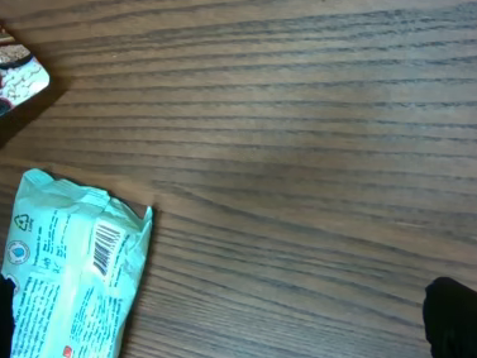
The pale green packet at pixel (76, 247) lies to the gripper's left.
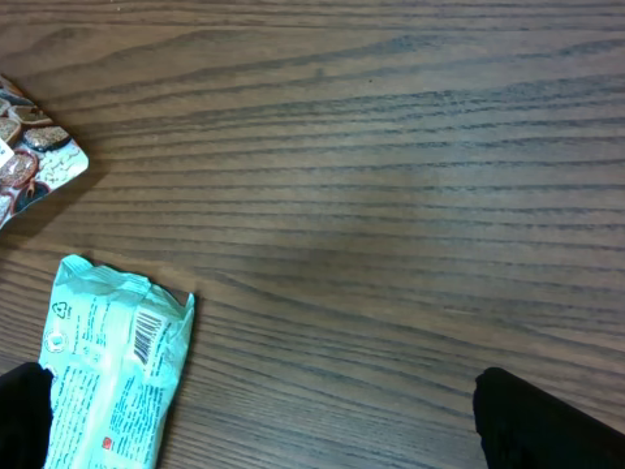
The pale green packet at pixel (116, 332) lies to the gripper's left.
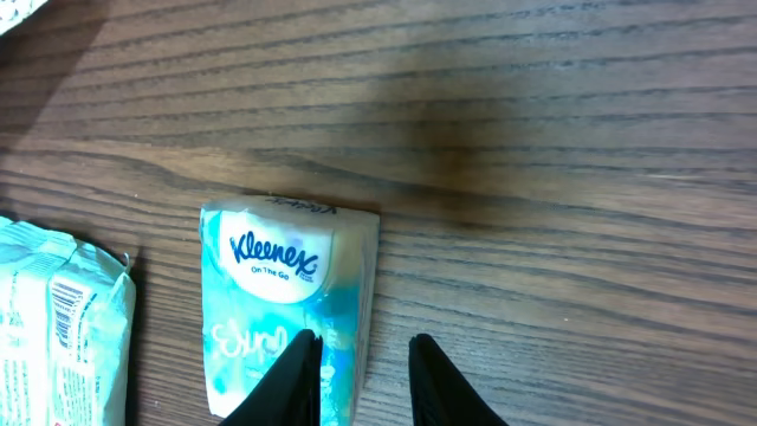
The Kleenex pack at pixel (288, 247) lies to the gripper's left.
